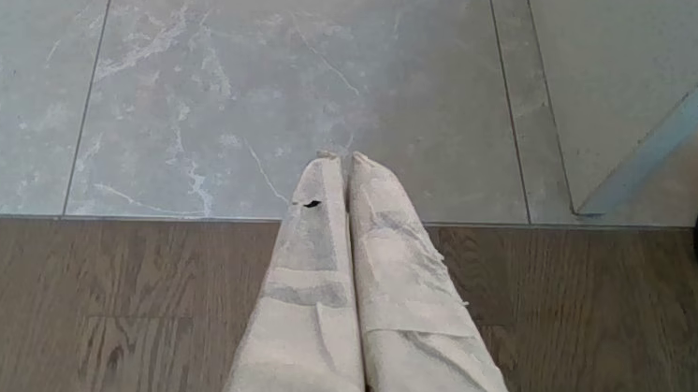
**Would the spot at pixel 628,153 be more than 10 inches from the camera in this shot? Answer yes or no.**
yes

**Would the spot at pixel 152,298 be more than 10 inches from the camera in this shot? Answer yes or no.**
yes

**Would the spot at pixel 69,312 be more than 40 inches from the camera in this shot? Answer yes or no.**
no

**Would the spot at pixel 657,105 be more than 40 inches from the camera in this shot? Answer yes or no.**
no

**Would the spot at pixel 493,275 be more than 50 inches from the camera in this shot? Answer yes or no.**
no

**Would the spot at pixel 41,152 be more than 21 inches from the camera in this shot? Answer yes or no.**
yes

**What's the z-distance of the spot at pixel 210,122 from the camera?**
about 33.6 inches

**How far do you reckon the spot at pixel 210,122 is from the spot at pixel 628,153?**
about 20.8 inches

